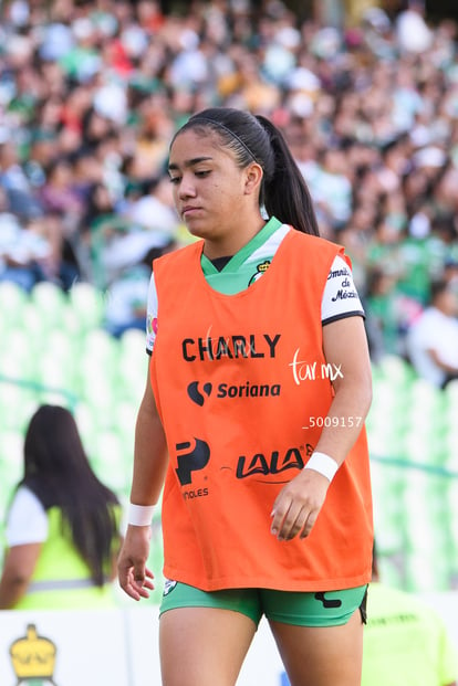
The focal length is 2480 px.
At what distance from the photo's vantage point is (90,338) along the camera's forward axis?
1670 centimetres

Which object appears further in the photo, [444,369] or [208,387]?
[444,369]

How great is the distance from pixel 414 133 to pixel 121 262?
1185cm

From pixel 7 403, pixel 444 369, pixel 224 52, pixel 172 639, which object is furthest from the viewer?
pixel 224 52

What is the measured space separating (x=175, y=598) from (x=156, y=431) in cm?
60

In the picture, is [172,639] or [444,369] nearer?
[172,639]

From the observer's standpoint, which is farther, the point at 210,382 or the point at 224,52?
the point at 224,52

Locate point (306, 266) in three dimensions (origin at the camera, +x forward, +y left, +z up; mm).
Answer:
(5566, -175, 172)

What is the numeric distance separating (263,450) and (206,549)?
256 millimetres

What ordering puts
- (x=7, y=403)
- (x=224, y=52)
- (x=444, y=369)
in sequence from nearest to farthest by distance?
1. (x=7, y=403)
2. (x=444, y=369)
3. (x=224, y=52)

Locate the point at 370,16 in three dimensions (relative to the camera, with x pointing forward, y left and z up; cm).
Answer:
(3944, -225, 522)

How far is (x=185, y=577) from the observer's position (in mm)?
5523

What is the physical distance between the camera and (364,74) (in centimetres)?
3378

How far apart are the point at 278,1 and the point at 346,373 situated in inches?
1422

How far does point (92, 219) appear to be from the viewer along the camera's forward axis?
19.6 metres

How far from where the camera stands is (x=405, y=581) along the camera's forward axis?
14211 millimetres

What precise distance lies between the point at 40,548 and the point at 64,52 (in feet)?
56.8

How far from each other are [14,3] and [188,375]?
22.9 metres

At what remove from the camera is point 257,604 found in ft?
18.1

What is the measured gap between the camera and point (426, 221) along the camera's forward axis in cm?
2516

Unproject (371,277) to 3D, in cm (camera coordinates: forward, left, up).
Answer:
(2102, -121, 55)

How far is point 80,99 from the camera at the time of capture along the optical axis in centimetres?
2291

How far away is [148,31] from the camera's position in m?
29.9
